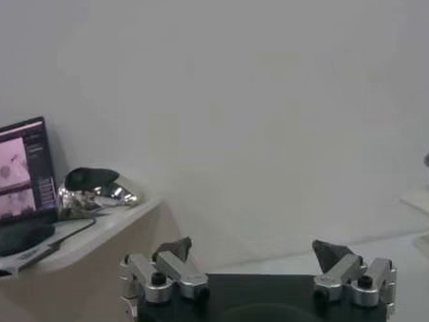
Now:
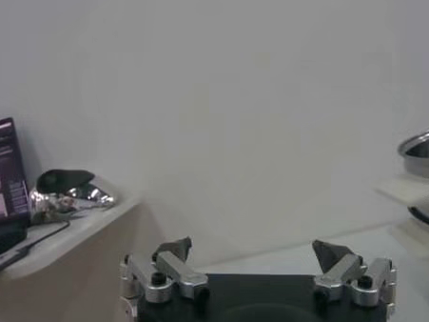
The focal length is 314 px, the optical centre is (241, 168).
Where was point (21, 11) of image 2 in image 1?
[55, 15]
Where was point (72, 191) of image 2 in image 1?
[97, 189]
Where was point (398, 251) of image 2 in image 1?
[421, 263]
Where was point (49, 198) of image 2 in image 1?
[76, 195]
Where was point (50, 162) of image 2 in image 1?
[78, 160]
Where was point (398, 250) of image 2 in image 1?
[421, 261]
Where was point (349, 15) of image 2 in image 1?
[376, 23]
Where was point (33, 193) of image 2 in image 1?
[61, 190]
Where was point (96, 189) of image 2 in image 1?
[120, 187]
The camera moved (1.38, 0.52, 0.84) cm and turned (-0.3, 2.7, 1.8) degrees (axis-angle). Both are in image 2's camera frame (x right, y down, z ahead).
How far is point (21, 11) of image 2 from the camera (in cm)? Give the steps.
Same point in image 1: (55, 15)
Lens distortion: small
Without the rotation = (55, 15) rotated by (0.3, -2.7, -1.8) degrees = (29, 15)
Parallax in x = 29 - 21 = 8 px, too small to triangulate
Depth by eye ~ 70.2 cm
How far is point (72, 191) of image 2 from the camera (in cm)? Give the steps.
Same point in image 1: (97, 189)
Lens distortion: small
Without the rotation = (97, 189) rotated by (0.3, -2.7, -1.8) degrees = (79, 193)
Parallax in x = 79 - 72 = 7 px, too small to triangulate
Depth by eye ~ 66.3 cm
